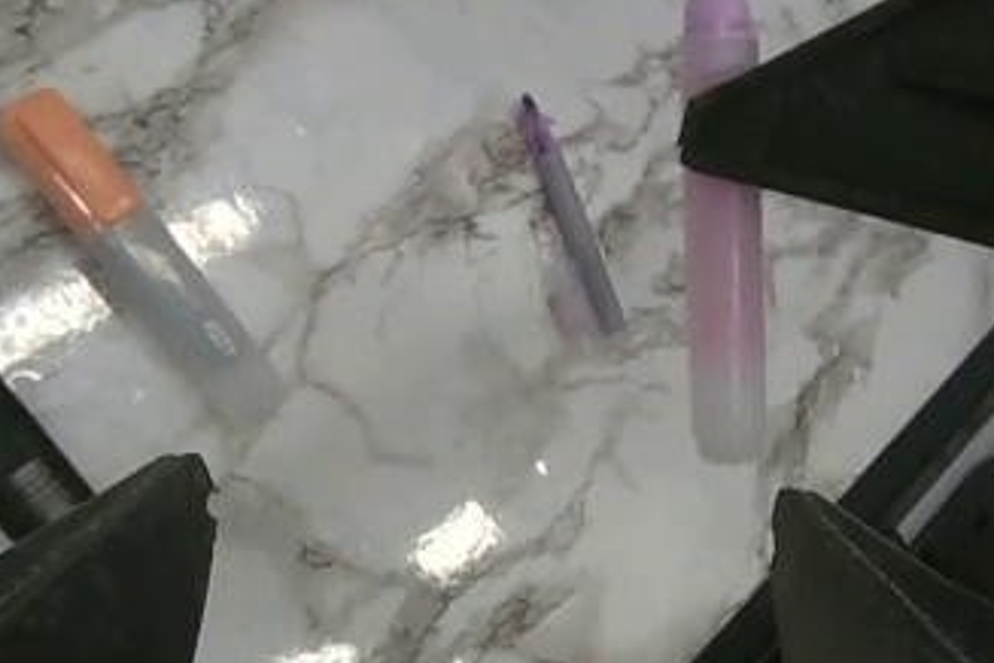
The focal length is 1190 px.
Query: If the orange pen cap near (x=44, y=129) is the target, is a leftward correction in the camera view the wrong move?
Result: no
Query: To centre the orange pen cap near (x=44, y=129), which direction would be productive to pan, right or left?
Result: left
